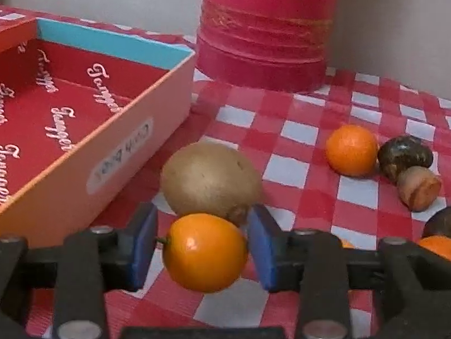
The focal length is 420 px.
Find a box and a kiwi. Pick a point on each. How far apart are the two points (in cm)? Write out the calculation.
Box: at (29, 122), depth ~ 31.7 cm
Kiwi: at (209, 178), depth ~ 22.2 cm
Gap across the image ~ 14.6 cm
Depth gap = 31.7 - 22.2 = 9.5 cm
Distance = sqrt(gap across the image**2 + depth gap**2) = sqrt(14.6**2 + 9.5**2) = 17.4 cm
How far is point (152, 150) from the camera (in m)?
0.293
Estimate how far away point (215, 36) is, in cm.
42.7
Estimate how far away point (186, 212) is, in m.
0.225
